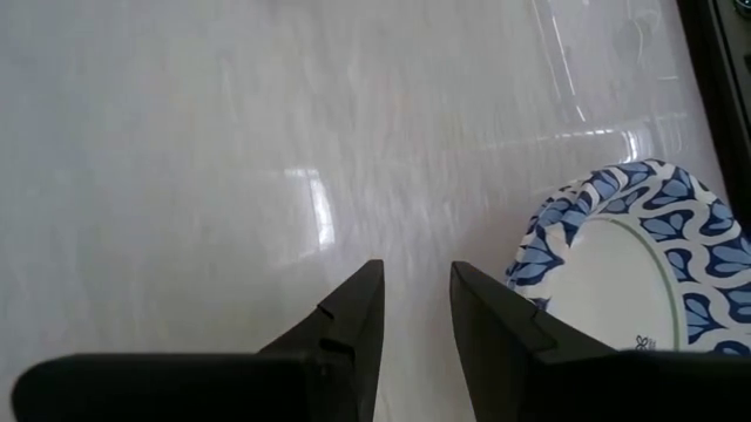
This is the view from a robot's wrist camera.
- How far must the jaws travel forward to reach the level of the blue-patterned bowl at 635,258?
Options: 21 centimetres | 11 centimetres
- 11 centimetres
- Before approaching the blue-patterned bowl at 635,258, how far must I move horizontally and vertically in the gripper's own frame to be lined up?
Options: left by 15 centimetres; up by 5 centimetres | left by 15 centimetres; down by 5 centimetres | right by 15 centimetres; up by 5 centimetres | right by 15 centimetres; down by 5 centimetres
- right by 15 centimetres; down by 5 centimetres
